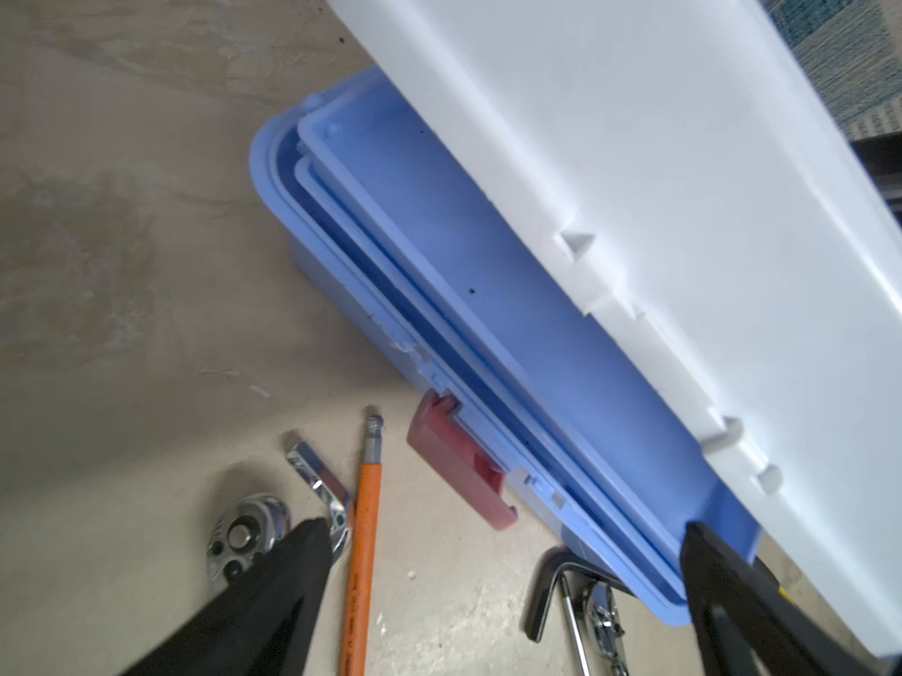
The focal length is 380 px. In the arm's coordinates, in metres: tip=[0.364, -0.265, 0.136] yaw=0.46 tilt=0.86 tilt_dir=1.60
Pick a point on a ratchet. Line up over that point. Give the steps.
Ratchet: pixel (246, 539)
Going straight down, the gripper lands at: (398, 498)
Gap right in the image ≈ -0.063 m
Gap up in the image ≈ -0.009 m
Image right, in the arm's axes = (cos(yaw), sin(yaw)) = (cos(0.46), sin(0.46)) = (0.896, 0.444)
Image up, in the arm's axes = (-sin(yaw), cos(yaw)) = (-0.444, 0.896)
Move = gap right · image right + gap up · image up = -0.063 · (0.896, 0.444) + (-0.009) · (-0.444, 0.896) = (-0.052, -0.036) m
New position = tip + move = (0.364, -0.265) + (-0.052, -0.036) = (0.312, -0.301) m
Distance to move = √((-0.052)² + (-0.036)²) = 0.063 m
Lined up already (within 0.02 m)? 0.063 ≥ 0.02, so no
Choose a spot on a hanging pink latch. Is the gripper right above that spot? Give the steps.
Hanging pink latch: pixel (457, 463)
Going straight down, the gripper lands at: (398, 498)
Gap right in the image ≈ 0.008 m
Gap up in the image ≈ 0.017 m
Image right, in the arm's axes = (cos(yaw), sin(yaw)) = (cos(0.46), sin(0.46)) = (0.896, 0.444)
Image up, in the arm's axes = (-sin(yaw), cos(yaw)) = (-0.444, 0.896)
Move = gap right · image right + gap up · image up = 0.008 · (0.896, 0.444) + 0.017 · (-0.444, 0.896) = (0.000, 0.019) m
New position = tip + move = (0.364, -0.265) + (0.000, 0.019) = (0.364, -0.246) m
Distance to move = √(0.000² + 0.019²) = 0.019 m
Lined up (within 0.02 m)? 0.019 < 0.02, so yes
